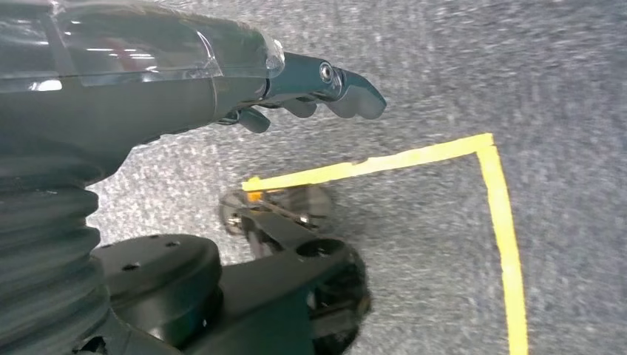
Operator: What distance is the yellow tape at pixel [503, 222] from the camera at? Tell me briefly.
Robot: About 20.8 in from the camera.
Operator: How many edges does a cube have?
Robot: 12 edges
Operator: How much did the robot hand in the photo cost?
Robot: The photo can't show what the robot hand cost, so I can't tell.
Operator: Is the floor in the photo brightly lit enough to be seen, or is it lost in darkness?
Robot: The floor is lit well enough to be seen clearly.
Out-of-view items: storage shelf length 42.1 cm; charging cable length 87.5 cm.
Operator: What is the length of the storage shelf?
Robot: The storage shelf is 42.1 cm long.
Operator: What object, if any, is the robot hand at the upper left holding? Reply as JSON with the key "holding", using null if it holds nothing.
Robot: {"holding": null}
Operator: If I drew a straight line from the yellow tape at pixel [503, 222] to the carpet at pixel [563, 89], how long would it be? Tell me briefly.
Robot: It's about 9.0 in.
